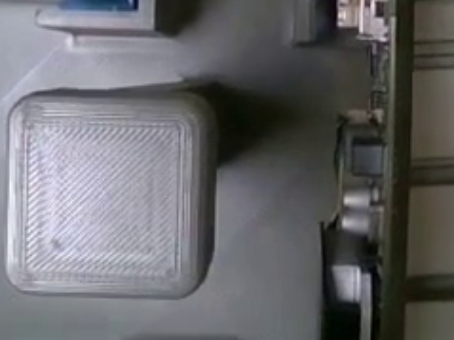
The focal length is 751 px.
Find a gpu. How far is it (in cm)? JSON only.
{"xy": [371, 186], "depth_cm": 17.8}
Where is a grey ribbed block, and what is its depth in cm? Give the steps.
Position in the image: (107, 194)
Opposite edges: (8, 190), (214, 194)
Size in the image = sqrt((214 - 8)^2 + (194 - 190)^2) = 206 px
Actual size: about 2.8 cm
Depth = focal length * actual size / size in the image = 751 * 2.8 / 206 = 10.2 cm
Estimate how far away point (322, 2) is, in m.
0.210
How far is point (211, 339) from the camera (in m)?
0.245
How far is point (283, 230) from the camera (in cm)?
24.6
